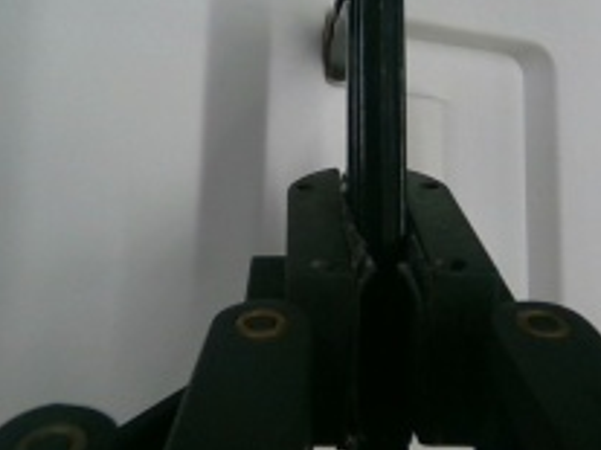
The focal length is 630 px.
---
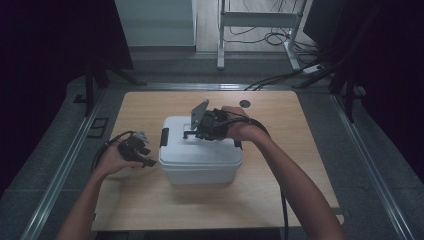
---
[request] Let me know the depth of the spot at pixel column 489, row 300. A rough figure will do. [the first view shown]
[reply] 8 cm
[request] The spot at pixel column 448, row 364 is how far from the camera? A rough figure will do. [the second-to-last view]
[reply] 8 cm
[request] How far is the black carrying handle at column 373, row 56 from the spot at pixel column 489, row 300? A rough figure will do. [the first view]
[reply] 4 cm
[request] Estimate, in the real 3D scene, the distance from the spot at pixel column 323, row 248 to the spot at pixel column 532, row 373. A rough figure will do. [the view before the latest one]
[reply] 3 cm
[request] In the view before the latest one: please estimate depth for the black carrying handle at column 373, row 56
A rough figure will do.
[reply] 9 cm
